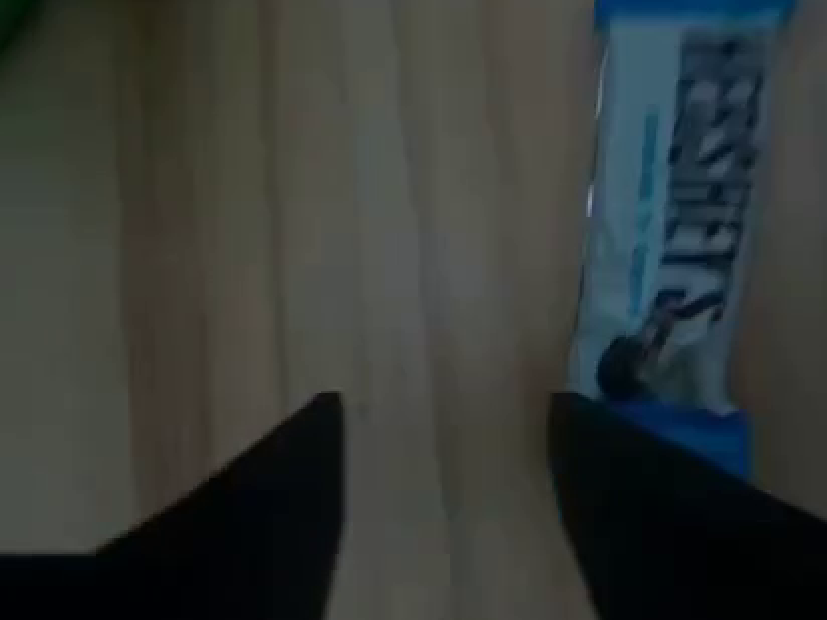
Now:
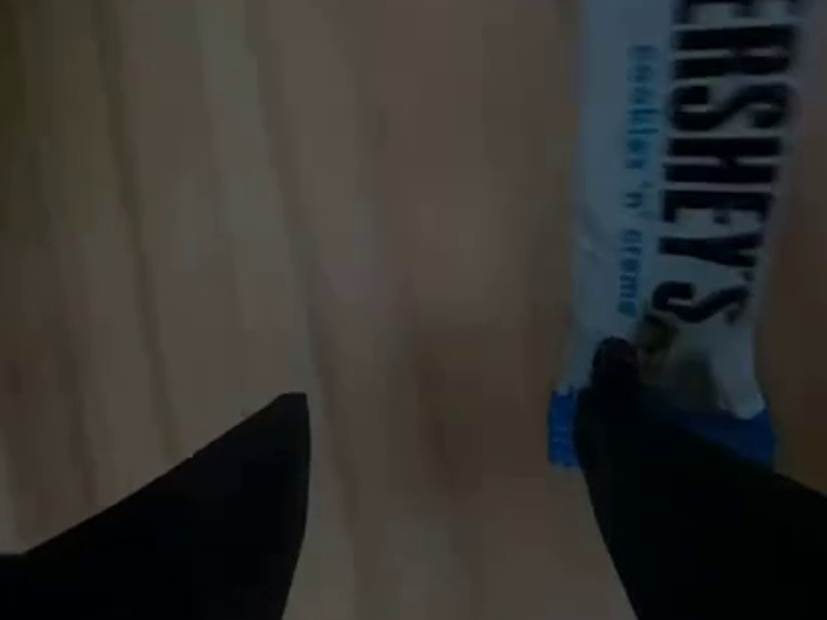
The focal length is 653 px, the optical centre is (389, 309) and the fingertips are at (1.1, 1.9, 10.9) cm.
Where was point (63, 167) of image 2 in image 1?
[217, 174]
